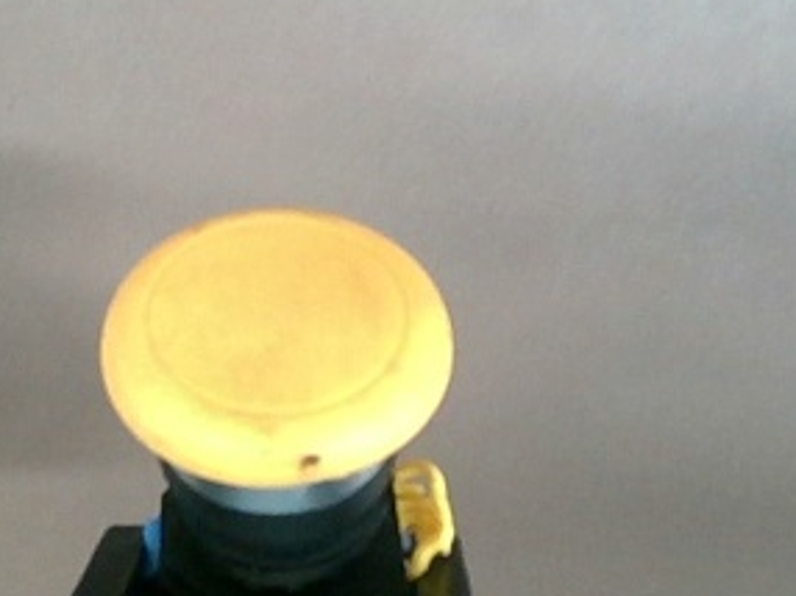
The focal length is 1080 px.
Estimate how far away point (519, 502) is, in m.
0.303
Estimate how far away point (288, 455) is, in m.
0.113
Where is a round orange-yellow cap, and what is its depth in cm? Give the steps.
Position in the image: (274, 352)
Edges: (101, 348), (452, 348)
Span in pixels = 452 - 101 = 351 px
Actual span ≈ 3.9 cm
Depth = focal length * actual span / span in pixels = 1080 * 3.9 / 351 = 12.0 cm
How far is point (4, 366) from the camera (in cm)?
27.1
